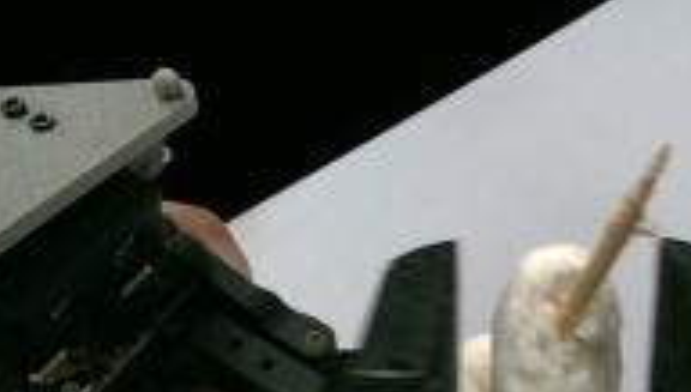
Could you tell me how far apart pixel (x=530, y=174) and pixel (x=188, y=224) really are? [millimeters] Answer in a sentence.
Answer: The straight-line distance between pixel (x=530, y=174) and pixel (x=188, y=224) is 222 millimeters.
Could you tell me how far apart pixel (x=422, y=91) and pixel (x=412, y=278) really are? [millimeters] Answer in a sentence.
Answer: The straight-line distance between pixel (x=422, y=91) and pixel (x=412, y=278) is 995 millimeters.
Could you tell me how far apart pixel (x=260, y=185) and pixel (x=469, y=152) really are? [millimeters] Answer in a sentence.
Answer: The straight-line distance between pixel (x=260, y=185) and pixel (x=469, y=152) is 694 millimeters.
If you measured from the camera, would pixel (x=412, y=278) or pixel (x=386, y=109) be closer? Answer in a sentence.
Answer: In the comparison between pixel (x=412, y=278) and pixel (x=386, y=109), the closer to the camera is pixel (x=412, y=278).
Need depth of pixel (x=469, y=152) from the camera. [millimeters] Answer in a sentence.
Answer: In this image, the depth of pixel (x=469, y=152) is roughly 421 millimeters.
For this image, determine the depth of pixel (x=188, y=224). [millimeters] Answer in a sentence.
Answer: The camera's distance to pixel (x=188, y=224) comes out to 194 millimeters.
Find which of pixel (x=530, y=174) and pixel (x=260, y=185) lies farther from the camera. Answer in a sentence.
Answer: Between pixel (x=260, y=185) and pixel (x=530, y=174), the one that lies farther from the camera is pixel (x=260, y=185).
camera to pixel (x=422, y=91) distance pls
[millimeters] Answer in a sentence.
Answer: The photo places pixel (x=422, y=91) at a depth of 1076 millimeters.
